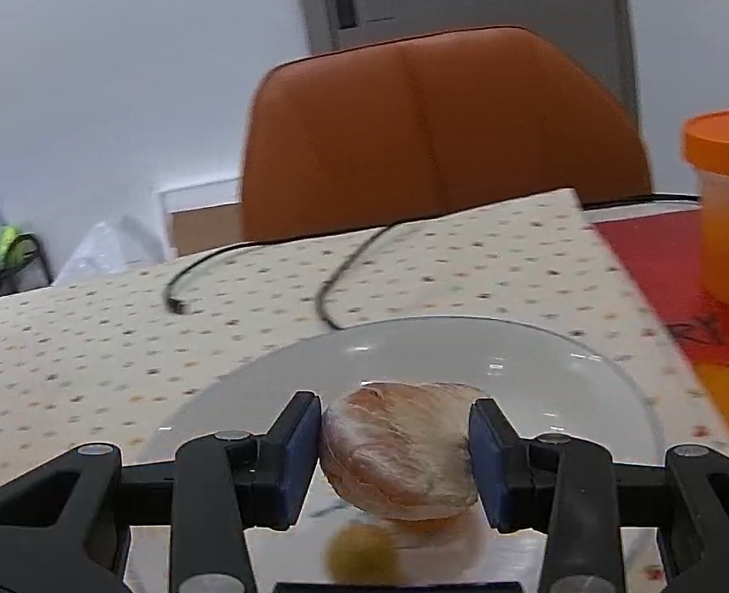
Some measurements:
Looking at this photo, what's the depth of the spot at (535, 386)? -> 27.4 centimetres
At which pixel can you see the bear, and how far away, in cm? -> No bear in this image
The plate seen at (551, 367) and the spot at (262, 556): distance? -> 14.8 centimetres
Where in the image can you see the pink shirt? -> Not in frame
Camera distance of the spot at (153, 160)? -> 176.5 centimetres
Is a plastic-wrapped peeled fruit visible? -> Yes
